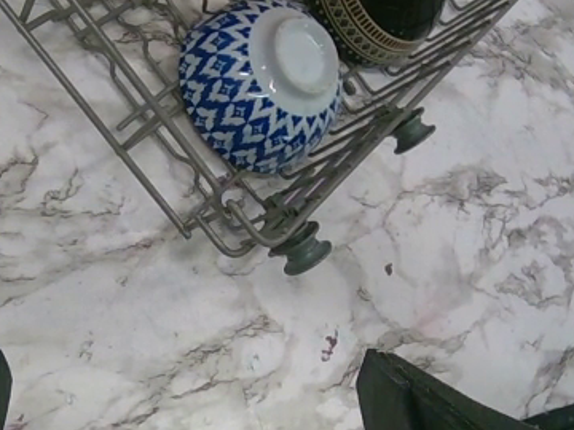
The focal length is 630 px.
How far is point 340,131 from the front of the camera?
0.484 m

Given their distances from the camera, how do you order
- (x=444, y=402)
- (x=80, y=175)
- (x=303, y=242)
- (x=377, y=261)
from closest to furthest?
(x=444, y=402) < (x=303, y=242) < (x=80, y=175) < (x=377, y=261)

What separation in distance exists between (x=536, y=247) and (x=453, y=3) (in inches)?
9.07

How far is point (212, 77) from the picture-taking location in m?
0.386

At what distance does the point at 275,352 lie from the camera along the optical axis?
0.414 meters

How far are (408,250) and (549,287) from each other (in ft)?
0.580

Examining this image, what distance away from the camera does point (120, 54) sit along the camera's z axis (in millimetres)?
368

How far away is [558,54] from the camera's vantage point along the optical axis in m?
0.677

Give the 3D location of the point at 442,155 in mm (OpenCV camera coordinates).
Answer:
(128, -48, 548)

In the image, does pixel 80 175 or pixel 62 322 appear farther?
pixel 80 175

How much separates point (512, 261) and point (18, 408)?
1.422ft

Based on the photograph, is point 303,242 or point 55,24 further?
point 55,24

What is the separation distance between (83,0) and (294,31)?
0.420ft

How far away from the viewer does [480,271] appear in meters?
0.547

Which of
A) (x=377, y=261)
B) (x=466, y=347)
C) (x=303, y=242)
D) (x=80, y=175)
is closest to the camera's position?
(x=303, y=242)

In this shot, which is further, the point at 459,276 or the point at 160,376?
the point at 459,276

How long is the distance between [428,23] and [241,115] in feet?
0.593

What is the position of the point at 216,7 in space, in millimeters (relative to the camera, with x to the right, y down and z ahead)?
(-50, -142, 443)

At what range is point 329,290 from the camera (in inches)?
17.75

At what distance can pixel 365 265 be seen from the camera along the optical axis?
0.476m

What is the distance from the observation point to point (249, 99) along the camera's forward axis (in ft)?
1.260

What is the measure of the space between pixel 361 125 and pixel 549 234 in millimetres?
236

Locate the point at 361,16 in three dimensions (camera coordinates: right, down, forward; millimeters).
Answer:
(50, -138, 466)
